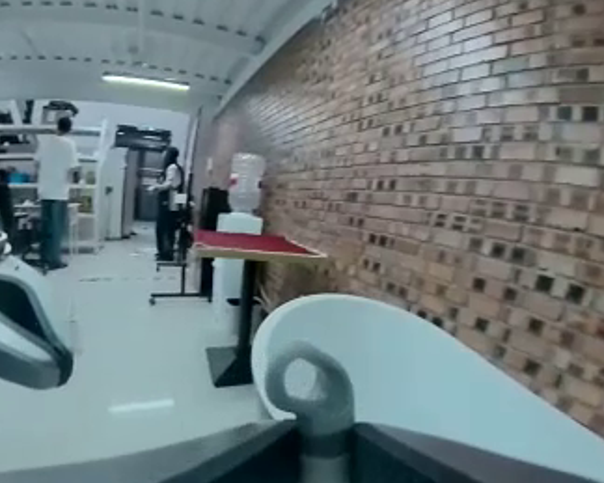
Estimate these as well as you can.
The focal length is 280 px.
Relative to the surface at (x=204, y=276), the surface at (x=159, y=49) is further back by 0.8 metres.
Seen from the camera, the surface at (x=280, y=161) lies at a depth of 2.2 metres.
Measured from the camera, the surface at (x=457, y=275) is 0.8 metres away.
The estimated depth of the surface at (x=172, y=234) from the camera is 4.0 metres.
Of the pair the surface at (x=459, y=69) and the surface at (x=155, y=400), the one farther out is the surface at (x=155, y=400).
